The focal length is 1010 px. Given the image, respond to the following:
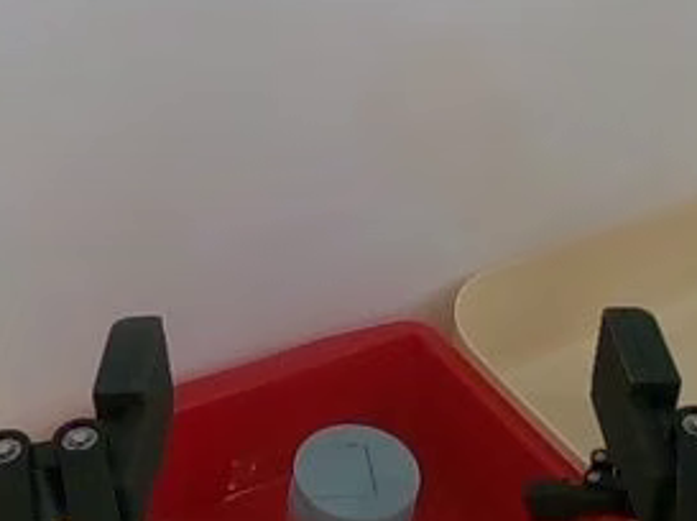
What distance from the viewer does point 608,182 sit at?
583 millimetres

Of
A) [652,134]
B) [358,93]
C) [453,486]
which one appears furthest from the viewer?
[652,134]

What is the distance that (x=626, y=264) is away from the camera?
0.630 m

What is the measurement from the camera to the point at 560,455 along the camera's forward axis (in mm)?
442

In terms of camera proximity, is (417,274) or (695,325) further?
(695,325)

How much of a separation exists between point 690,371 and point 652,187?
125 millimetres

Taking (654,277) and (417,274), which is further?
(654,277)

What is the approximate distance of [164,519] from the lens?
0.471 metres

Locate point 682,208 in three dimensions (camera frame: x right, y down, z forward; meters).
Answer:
(0.214, -0.033, 0.641)

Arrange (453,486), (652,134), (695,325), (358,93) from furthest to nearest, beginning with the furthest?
(695,325)
(652,134)
(453,486)
(358,93)

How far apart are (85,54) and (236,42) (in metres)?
0.061

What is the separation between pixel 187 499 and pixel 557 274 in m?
0.256

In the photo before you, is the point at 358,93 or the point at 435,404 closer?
the point at 358,93

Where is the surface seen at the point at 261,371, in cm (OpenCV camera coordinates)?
(-4.1, 5.3, 48.2)

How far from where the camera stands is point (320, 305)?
499 mm

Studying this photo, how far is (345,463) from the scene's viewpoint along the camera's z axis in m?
0.417

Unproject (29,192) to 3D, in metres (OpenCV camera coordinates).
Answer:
(-0.119, -0.025, 0.375)

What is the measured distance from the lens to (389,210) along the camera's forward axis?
493mm

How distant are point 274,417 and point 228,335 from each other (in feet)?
0.153

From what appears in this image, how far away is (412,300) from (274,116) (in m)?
0.157

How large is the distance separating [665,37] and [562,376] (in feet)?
0.680

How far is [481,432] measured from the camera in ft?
1.561

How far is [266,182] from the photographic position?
1.440 feet
